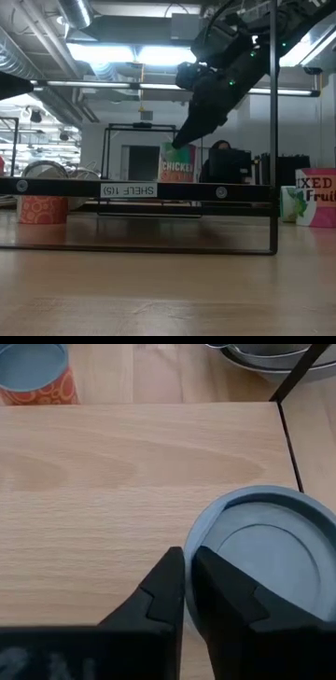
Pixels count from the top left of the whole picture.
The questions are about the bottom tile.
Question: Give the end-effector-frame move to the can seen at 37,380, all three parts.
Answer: Travel 10.6 cm to the left, 6.9 cm up and 15.1 cm forward.

